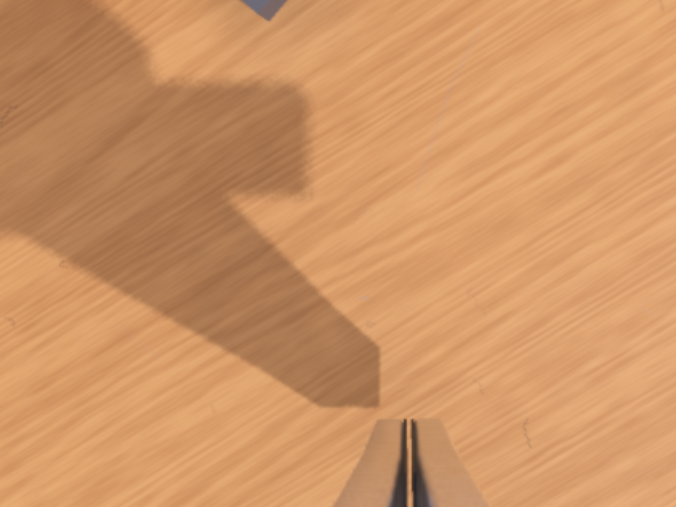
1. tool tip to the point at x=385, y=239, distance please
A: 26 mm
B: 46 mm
B
